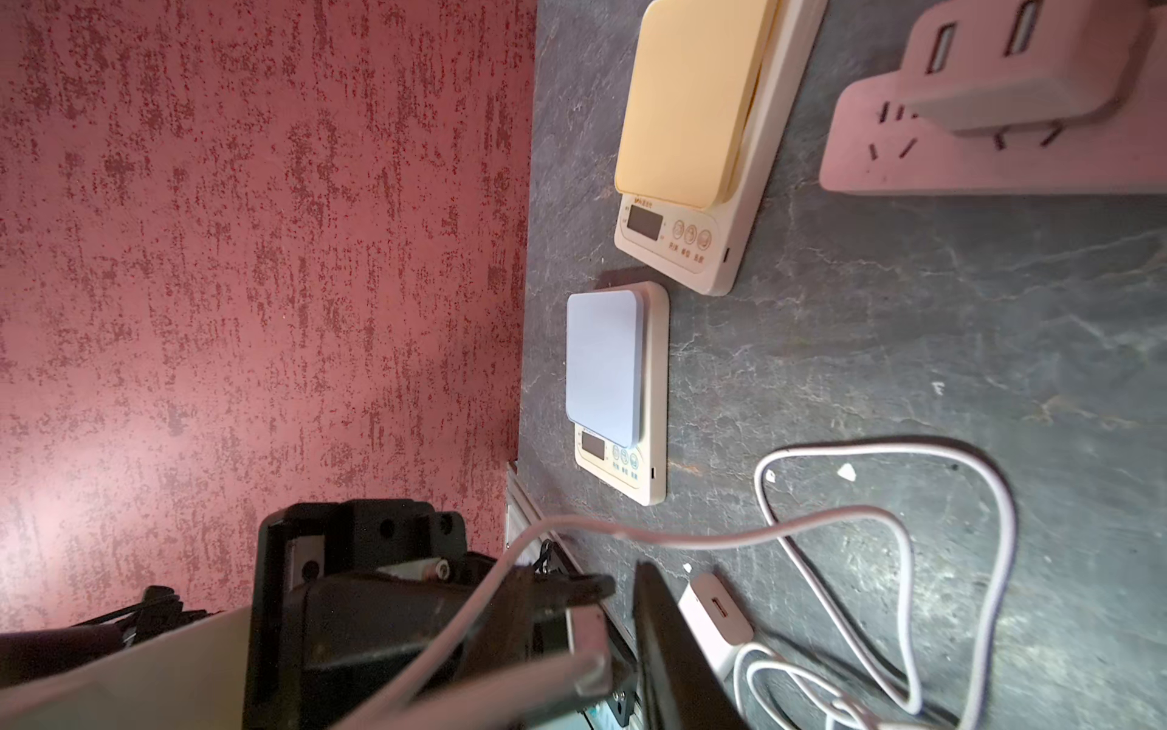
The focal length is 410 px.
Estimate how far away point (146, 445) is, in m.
0.51
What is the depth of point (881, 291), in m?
0.20
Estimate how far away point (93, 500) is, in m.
0.50
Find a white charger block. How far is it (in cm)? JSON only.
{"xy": [723, 632], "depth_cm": 26.7}
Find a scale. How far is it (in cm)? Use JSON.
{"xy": [617, 320], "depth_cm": 34.9}
